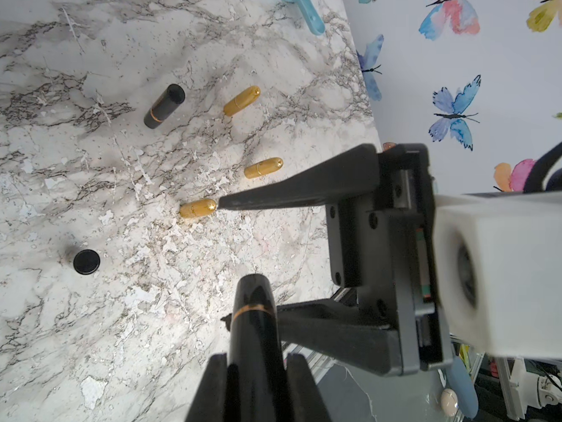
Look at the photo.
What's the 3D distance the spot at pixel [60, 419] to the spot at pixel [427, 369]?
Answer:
A straight line from the spot at pixel [60, 419] to the spot at pixel [427, 369] would be 32.7 cm long.
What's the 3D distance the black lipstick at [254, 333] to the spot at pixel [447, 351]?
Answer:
A straight line from the black lipstick at [254, 333] to the spot at pixel [447, 351] would be 9.2 cm long.
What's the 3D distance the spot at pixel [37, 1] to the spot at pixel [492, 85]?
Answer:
A straight line from the spot at pixel [37, 1] to the spot at pixel [492, 85] would be 75.6 cm long.
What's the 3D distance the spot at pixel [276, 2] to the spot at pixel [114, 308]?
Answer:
A straight line from the spot at pixel [276, 2] to the spot at pixel [114, 308] would be 52.8 cm long.
